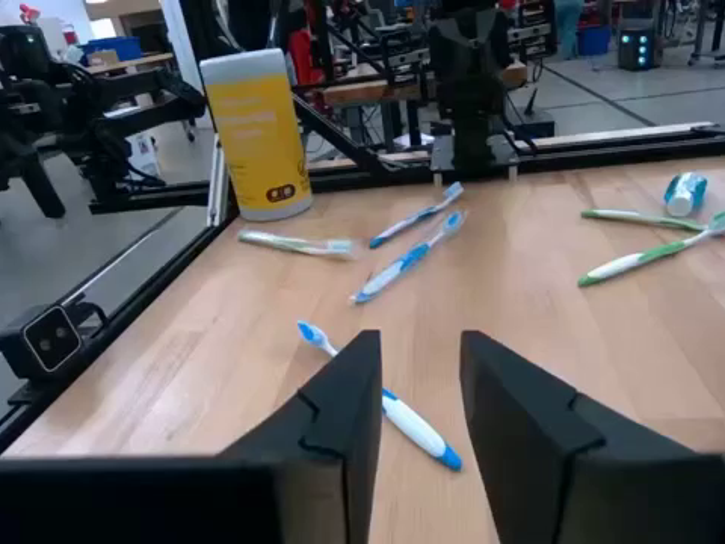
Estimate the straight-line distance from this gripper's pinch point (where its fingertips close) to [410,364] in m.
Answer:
0.26

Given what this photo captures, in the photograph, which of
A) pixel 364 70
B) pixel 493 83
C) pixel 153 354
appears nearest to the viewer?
pixel 153 354

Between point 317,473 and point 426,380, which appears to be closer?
point 317,473

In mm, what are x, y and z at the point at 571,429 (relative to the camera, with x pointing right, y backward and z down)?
(27, -63, 21)

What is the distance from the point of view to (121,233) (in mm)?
3498

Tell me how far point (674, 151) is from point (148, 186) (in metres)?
0.84

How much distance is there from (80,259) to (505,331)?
133.21 inches

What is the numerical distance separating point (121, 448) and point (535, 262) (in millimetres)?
377

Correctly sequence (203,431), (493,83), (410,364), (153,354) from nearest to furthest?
(203,431), (410,364), (153,354), (493,83)

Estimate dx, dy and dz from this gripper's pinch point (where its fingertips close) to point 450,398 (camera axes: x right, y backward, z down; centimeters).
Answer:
(4.4, -21.5, 6.6)

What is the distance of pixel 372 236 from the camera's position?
58.4 cm

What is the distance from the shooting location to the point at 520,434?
0.07 meters

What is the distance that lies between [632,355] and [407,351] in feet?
0.52

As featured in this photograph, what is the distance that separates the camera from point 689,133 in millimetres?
688

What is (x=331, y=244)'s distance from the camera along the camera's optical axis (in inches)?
21.99

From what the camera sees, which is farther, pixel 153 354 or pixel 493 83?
pixel 493 83

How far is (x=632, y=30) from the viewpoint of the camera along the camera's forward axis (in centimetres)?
547.4

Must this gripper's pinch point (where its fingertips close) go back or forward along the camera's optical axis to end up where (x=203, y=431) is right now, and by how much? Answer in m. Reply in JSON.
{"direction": "forward", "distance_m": 0.225}

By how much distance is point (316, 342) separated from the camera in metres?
0.39

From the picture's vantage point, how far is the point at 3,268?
3232 mm

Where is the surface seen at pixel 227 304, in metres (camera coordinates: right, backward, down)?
(-0.133, -0.490, 0.032)

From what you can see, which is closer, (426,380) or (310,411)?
(310,411)

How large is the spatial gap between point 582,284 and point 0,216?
505.5 centimetres

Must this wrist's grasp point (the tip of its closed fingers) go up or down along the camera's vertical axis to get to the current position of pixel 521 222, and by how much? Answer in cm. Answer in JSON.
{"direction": "up", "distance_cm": 7.4}

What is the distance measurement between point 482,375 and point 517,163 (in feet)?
2.16

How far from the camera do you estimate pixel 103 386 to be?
15.70 inches

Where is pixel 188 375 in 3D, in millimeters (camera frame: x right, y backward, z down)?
(-138, -394, 82)
